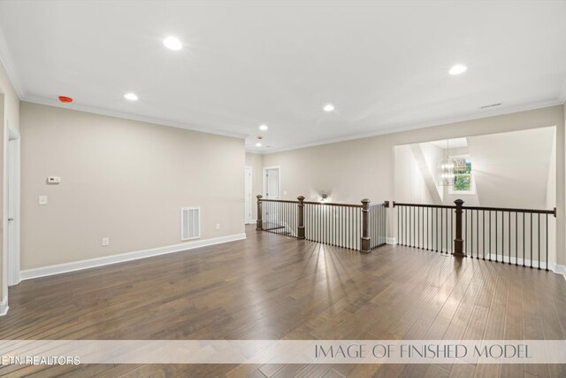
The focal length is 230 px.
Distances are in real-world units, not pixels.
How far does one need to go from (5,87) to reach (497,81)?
592cm

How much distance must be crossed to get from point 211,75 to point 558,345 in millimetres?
4354

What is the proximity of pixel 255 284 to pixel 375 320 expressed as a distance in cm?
161

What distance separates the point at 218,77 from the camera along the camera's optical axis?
2959 millimetres

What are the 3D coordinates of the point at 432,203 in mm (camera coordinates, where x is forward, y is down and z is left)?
(8516, 516, -5467)

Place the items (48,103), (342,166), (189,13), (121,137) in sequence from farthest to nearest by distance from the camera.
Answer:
1. (342,166)
2. (121,137)
3. (48,103)
4. (189,13)

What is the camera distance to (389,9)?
5.89ft

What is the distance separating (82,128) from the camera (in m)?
3.94

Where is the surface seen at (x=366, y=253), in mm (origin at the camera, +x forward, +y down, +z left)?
(4793, 1325, -1716)

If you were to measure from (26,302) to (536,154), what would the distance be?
9.41 metres

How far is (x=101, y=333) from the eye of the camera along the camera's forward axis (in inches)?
87.0

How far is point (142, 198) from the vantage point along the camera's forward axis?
4.55m

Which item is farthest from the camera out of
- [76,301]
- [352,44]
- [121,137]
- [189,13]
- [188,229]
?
[188,229]

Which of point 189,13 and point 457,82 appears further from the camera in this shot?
point 457,82

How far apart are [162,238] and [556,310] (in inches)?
234

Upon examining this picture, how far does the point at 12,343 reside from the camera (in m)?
2.06

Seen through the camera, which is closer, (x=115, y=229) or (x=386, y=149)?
(x=115, y=229)

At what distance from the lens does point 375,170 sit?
19.3 feet

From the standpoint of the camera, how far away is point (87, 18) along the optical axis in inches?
74.8

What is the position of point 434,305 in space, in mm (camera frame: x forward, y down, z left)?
(2676, 1338, -1738)

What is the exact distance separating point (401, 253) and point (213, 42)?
483 cm

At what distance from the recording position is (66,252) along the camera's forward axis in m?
3.77

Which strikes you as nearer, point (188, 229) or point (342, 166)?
point (188, 229)
